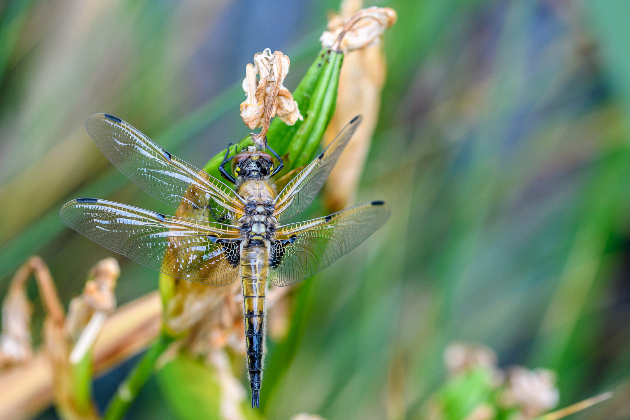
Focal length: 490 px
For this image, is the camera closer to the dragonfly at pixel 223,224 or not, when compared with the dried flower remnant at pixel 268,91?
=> No.
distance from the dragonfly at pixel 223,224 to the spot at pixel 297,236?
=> About 0.016 m.
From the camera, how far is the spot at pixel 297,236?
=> About 0.103 m.
